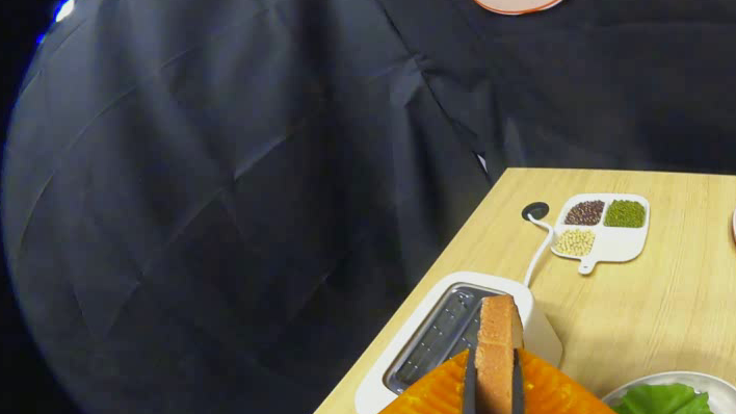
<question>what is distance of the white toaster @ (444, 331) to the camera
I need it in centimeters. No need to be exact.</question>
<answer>Maybe 31 centimeters.</answer>
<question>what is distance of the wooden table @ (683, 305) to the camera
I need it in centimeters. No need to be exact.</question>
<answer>Maybe 27 centimeters.</answer>
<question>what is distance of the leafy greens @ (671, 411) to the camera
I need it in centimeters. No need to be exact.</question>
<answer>Maybe 18 centimeters.</answer>
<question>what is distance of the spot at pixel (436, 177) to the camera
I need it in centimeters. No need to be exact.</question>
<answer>Maybe 106 centimeters.</answer>
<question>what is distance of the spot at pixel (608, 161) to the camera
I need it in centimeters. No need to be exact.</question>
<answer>Maybe 69 centimeters.</answer>
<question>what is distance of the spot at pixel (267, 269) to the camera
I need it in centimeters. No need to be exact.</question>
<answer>Maybe 89 centimeters.</answer>
